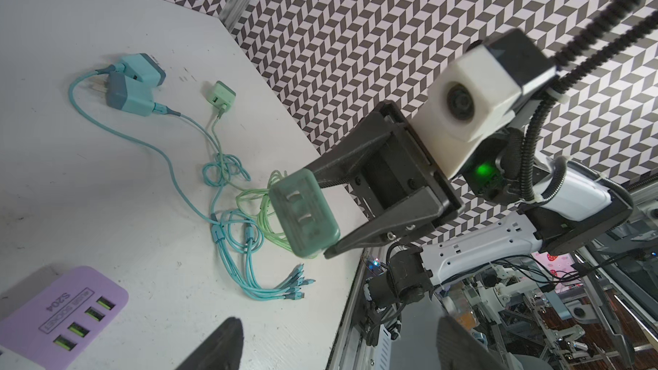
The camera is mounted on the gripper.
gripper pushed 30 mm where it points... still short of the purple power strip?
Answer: yes
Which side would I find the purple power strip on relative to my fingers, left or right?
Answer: Looks like left.
